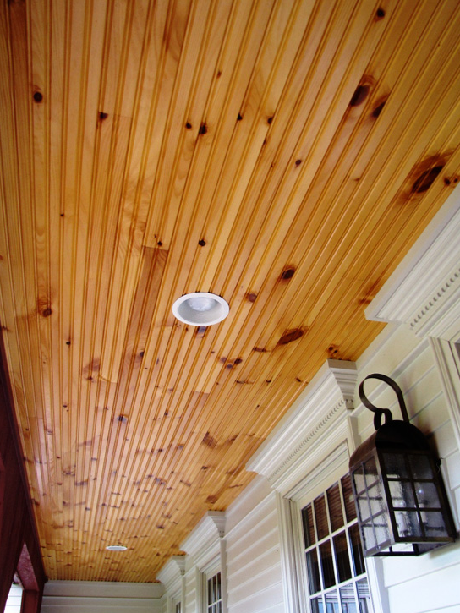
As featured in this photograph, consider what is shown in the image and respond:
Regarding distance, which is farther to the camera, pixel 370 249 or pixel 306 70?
pixel 370 249

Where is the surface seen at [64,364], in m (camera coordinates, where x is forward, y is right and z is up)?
(2.69, -0.84, -0.30)

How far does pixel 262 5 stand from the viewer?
1.34 meters

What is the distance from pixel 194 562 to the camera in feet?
19.0

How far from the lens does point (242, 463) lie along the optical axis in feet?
13.1

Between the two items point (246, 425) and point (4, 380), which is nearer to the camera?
point (4, 380)

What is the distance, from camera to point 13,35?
4.55 feet

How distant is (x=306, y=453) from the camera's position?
3.18m

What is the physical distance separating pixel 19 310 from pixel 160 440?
1524mm

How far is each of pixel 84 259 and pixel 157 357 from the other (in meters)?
0.77

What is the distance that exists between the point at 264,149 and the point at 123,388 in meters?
1.69

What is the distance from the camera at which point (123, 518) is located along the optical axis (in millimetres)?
4980

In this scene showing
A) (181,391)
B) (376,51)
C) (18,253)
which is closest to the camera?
(376,51)

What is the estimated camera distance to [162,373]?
9.19 feet

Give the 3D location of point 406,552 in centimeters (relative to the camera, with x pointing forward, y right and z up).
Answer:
(202, 67, -94)

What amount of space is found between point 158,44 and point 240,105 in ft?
0.95

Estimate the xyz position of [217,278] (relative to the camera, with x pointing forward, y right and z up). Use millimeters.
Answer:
(2204, -51, 116)

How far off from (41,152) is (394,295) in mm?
1382

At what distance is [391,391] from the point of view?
8.05ft

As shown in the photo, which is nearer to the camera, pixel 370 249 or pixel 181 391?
pixel 370 249

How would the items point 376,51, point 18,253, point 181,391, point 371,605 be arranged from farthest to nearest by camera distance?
1. point 181,391
2. point 371,605
3. point 18,253
4. point 376,51

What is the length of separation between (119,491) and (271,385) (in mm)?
2023

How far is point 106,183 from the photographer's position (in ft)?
5.84
